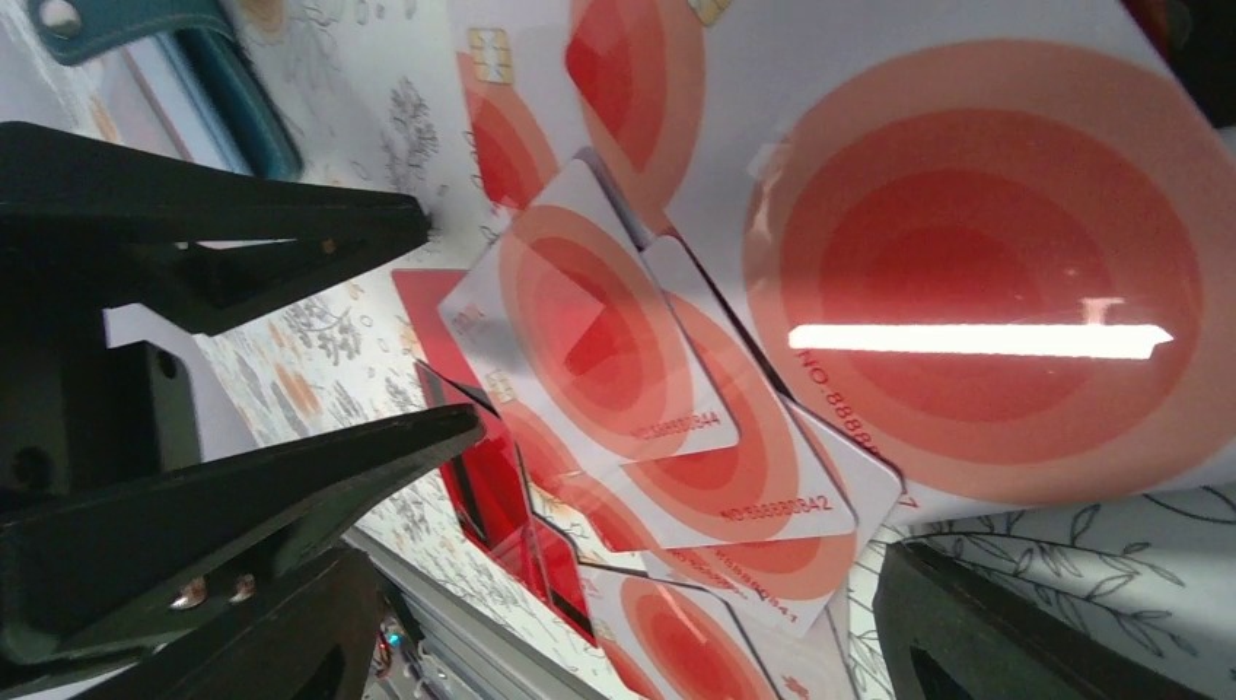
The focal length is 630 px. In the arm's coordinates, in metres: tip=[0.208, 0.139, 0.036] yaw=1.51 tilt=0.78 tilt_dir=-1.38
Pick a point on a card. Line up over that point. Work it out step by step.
Card: at (556, 312)
Going straight down, the gripper lands at: (741, 480)
Offset right in the image ≈ -0.047 m
Offset up in the image ≈ 0.016 m
Image right, in the arm's axes = (cos(yaw), sin(yaw)) = (cos(1.51), sin(1.51)) = (0.061, 0.998)
Image up, in the arm's axes = (-sin(yaw), cos(yaw)) = (-0.998, 0.061)
Move = offset right × image right + offset up × image up = -0.047 × (0.061, 0.998) + 0.016 × (-0.998, 0.061) = (-0.019, -0.046) m
Target = tip + move = (0.208, 0.139) + (-0.019, -0.046) = (0.189, 0.093) m
Distance to move = √((-0.019)² + (-0.046)²) = 0.050 m
Already lined up (within 0.02 m)? 0.050 ≥ 0.02, so no
